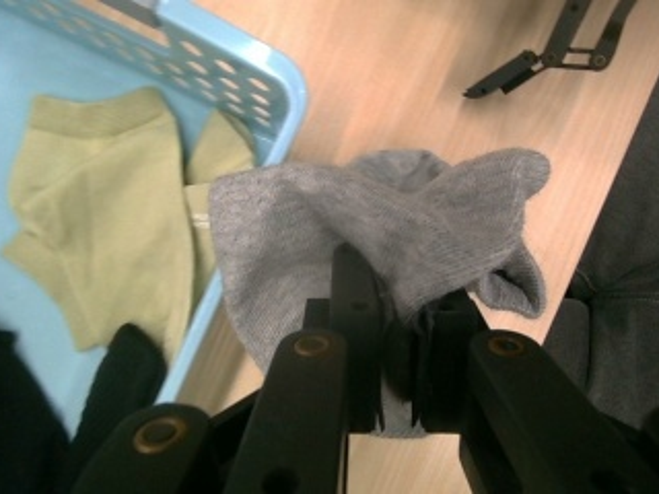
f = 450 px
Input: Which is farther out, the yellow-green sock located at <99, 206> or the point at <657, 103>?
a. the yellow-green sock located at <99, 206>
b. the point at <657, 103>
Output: b.
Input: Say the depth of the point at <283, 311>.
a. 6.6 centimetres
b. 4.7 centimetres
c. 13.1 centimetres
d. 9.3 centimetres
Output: c.
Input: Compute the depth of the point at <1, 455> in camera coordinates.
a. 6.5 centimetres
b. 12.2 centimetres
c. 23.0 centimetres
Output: c.
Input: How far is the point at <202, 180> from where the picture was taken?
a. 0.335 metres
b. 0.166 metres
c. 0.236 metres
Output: c.
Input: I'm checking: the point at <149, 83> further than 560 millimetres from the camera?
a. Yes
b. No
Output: b.
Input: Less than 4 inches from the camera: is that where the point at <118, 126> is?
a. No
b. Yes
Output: a.
